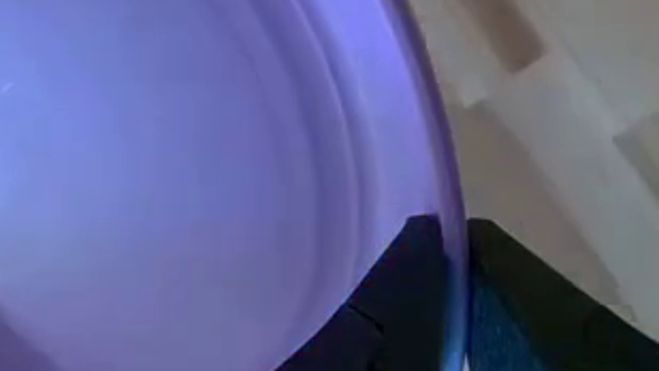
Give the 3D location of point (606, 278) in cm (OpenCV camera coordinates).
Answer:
(11.2, 3.7, 27.2)

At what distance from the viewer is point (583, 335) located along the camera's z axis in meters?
0.067

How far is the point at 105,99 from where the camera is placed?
14.4 centimetres

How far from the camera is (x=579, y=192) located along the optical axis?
0.871 feet

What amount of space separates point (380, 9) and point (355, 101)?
2.4 centimetres

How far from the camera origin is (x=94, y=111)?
0.146 metres

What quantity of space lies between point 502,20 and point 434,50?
0.033 meters

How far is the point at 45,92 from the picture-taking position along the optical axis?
151 millimetres

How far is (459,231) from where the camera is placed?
93 mm

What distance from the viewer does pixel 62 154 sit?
0.506ft

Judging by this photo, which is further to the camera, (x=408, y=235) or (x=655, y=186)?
(x=655, y=186)

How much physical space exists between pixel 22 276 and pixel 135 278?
0.117ft

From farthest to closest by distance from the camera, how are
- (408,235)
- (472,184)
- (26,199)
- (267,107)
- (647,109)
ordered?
(472,184)
(647,109)
(26,199)
(267,107)
(408,235)

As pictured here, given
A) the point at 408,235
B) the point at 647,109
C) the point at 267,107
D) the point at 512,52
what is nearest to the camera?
the point at 408,235

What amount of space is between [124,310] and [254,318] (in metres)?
0.035

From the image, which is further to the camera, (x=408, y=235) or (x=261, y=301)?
(x=261, y=301)

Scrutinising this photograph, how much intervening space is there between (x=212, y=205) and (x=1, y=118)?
5.7 cm

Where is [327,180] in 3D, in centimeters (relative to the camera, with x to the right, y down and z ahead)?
(0.0, -0.1, 12.0)

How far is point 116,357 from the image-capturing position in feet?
0.542

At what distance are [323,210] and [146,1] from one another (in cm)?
5.2

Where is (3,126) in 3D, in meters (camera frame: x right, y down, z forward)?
(-0.072, -0.013, 0.160)

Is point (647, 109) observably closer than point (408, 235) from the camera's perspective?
No

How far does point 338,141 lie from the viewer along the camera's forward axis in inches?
4.56
